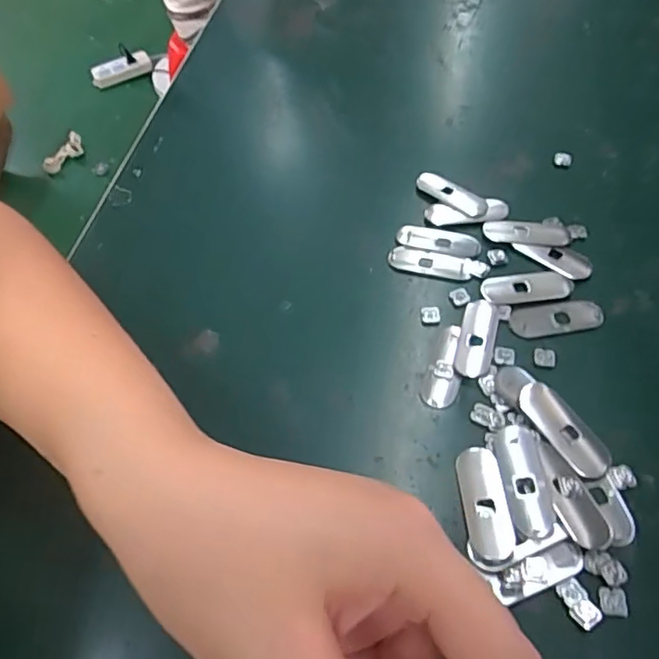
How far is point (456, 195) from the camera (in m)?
0.374
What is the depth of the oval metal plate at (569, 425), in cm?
28.0
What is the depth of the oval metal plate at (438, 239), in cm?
35.7
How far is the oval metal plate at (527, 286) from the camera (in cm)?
33.2
